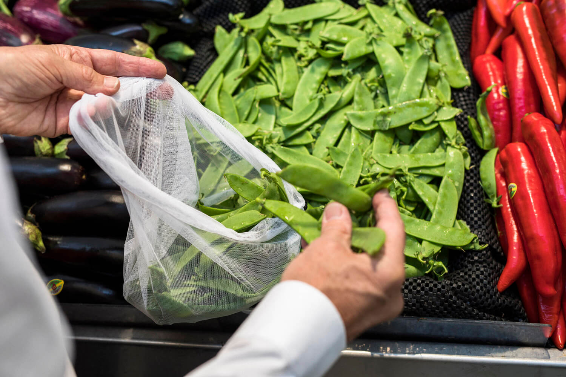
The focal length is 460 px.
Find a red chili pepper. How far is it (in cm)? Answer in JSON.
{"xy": [532, 216], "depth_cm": 44.1}
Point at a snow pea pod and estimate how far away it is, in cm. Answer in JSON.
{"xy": [392, 114], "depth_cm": 50.8}
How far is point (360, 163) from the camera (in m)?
0.492
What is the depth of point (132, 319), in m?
0.460
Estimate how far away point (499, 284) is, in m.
0.452
